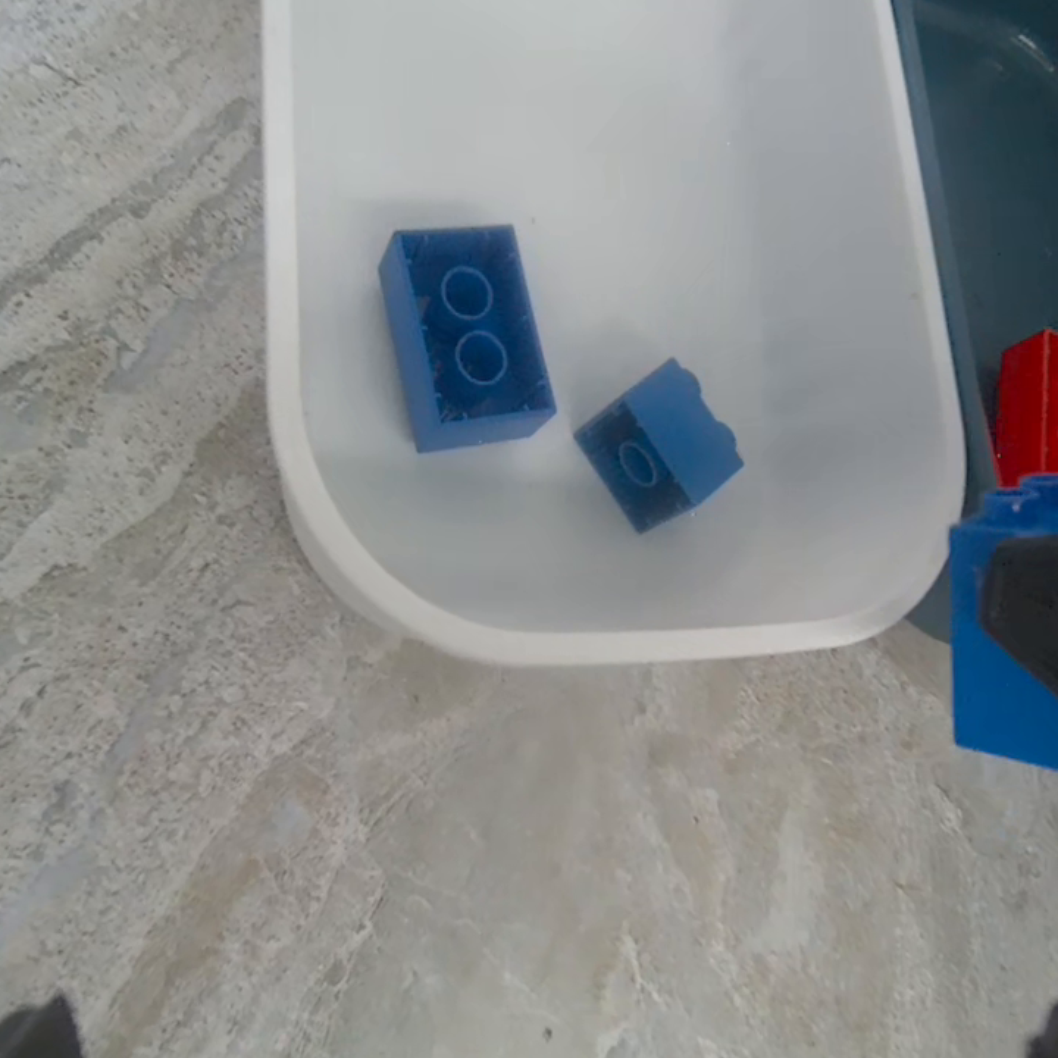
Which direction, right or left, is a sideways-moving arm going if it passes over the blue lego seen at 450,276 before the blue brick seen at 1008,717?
Right
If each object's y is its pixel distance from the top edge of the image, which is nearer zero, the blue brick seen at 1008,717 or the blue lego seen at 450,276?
The blue lego
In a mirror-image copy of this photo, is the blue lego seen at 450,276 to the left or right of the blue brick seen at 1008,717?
Right
